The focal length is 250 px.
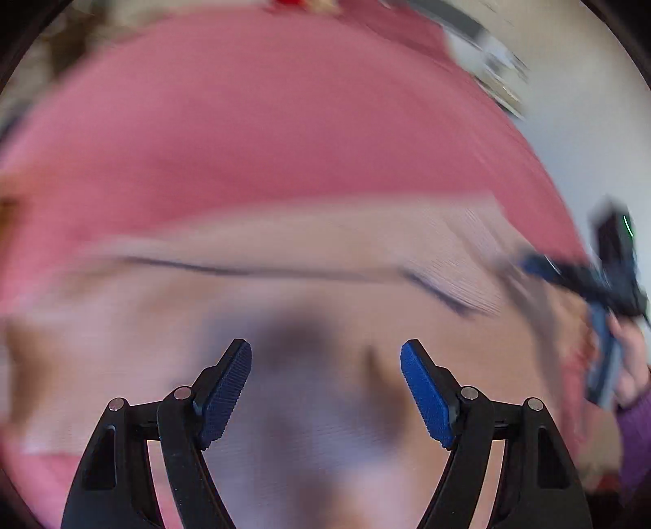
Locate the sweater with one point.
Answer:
(326, 293)

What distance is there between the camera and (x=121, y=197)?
0.550 ft

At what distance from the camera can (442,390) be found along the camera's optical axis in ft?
0.26

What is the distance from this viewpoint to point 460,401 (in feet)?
0.23

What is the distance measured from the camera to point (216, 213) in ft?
0.63

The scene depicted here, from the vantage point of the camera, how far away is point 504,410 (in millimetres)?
66

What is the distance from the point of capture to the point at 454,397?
0.240ft

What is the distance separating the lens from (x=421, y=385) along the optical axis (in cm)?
9.2

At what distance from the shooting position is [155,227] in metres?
0.17

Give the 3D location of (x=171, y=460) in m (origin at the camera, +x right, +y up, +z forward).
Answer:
(-0.040, -0.048, 0.042)

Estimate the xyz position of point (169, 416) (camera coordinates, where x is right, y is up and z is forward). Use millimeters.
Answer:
(-49, -45, 59)
